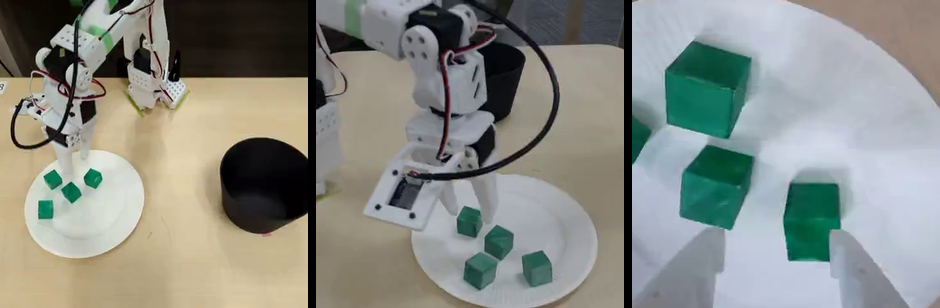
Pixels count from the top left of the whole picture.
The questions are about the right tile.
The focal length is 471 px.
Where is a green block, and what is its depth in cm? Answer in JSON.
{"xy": [811, 219], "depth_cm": 13.4}
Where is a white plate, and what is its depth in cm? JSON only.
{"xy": [883, 130], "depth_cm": 13.6}
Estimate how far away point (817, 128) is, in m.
0.140
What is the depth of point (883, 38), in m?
0.127
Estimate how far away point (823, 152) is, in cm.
14.4
